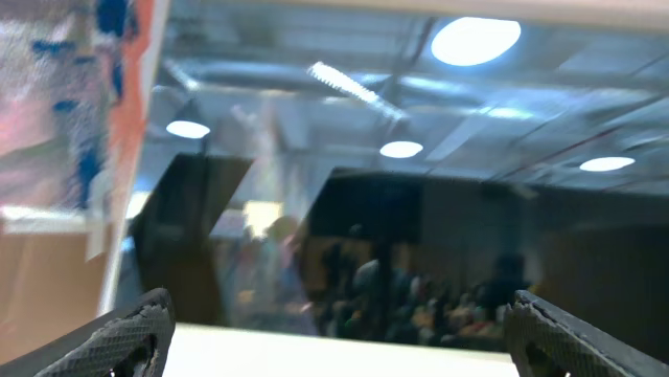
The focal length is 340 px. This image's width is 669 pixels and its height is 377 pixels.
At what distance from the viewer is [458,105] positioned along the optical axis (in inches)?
41.34

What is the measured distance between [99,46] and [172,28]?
0.353 meters

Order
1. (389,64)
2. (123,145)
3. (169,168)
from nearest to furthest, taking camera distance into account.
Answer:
(123,145) < (169,168) < (389,64)

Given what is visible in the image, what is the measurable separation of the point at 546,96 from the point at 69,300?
1.351 metres

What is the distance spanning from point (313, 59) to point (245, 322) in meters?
0.777

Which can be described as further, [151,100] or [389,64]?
[389,64]

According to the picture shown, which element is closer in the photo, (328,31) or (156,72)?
(156,72)

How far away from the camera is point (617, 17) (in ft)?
2.957

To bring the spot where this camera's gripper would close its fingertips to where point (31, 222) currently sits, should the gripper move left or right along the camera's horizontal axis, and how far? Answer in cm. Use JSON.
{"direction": "left", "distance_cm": 53.5}

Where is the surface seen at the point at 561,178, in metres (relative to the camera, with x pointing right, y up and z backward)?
(0.671, 0.032, -1.002)

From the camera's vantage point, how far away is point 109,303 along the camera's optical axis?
795mm

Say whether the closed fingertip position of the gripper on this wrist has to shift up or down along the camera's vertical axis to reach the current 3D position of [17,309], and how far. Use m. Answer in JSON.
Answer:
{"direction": "down", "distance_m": 0.170}

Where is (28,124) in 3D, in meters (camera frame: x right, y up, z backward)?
(-0.529, 0.112, -0.577)

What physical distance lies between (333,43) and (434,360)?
933 millimetres

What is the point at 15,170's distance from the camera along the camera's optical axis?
1.827ft

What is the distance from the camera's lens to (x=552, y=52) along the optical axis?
3.560 feet

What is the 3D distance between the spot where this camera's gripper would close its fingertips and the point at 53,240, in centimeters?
76.3

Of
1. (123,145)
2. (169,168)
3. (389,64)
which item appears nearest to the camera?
(123,145)

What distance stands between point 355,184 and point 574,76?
81.7 cm

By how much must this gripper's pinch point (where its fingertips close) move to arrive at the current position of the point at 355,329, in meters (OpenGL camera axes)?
(0.049, -0.316, -0.753)

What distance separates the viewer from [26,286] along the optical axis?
1.928 ft

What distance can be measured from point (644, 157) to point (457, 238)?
25.87 inches

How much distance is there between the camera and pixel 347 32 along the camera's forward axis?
3.488ft

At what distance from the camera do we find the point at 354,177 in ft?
3.119

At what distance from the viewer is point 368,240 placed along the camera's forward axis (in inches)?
35.87

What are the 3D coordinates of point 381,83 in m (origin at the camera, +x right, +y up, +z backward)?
(0.135, 0.323, -1.035)

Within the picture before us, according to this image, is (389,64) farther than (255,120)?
Yes
